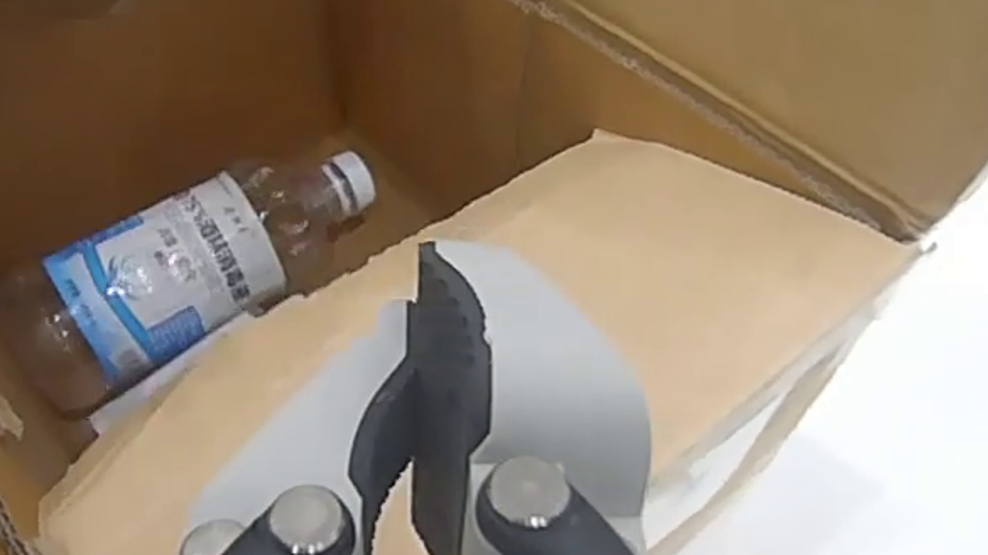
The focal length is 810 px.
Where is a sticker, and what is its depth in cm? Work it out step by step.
Pixel: (161, 279)
Endpoints: (79, 324), (264, 232)
Span in pixels = sqrt((264 - 79)^2 + (324 - 232)^2) = 207 px
True span: about 8.4 cm
Distance from the camera = focal length * true span / span in pixels = 810 * 8.4 / 207 = 32.9 cm
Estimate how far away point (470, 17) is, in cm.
31.2
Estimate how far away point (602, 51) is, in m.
0.269
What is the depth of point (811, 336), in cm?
19.8
